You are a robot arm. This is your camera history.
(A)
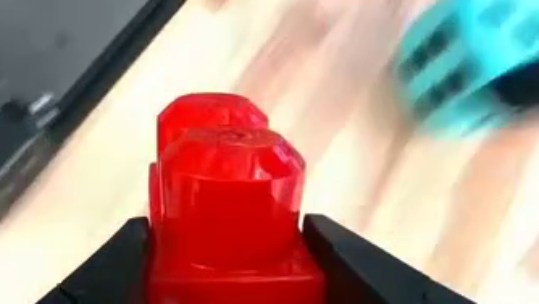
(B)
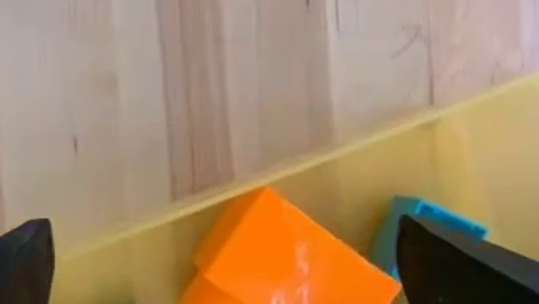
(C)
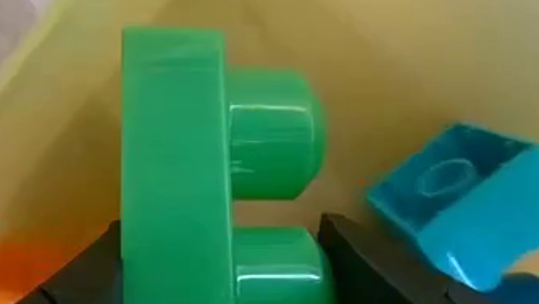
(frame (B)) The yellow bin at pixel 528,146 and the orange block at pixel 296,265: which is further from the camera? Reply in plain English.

My answer is the yellow bin.

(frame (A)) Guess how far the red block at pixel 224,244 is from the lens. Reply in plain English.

I'd say 0.087 m.

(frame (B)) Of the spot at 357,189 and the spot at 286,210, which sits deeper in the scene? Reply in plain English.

Looks like the spot at 357,189.

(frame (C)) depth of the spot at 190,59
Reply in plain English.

The camera is 0.092 m from the spot at 190,59.

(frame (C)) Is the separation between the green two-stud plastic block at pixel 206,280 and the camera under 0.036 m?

no

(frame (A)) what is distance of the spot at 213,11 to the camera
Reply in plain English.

That's 0.378 m.

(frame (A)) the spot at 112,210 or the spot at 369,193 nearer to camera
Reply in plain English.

The spot at 112,210 is the nearer one.

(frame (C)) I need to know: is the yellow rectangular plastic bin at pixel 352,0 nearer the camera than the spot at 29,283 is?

no

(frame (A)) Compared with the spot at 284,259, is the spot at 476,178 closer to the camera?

no

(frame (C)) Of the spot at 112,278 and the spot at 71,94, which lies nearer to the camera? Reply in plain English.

The spot at 112,278 is closest.

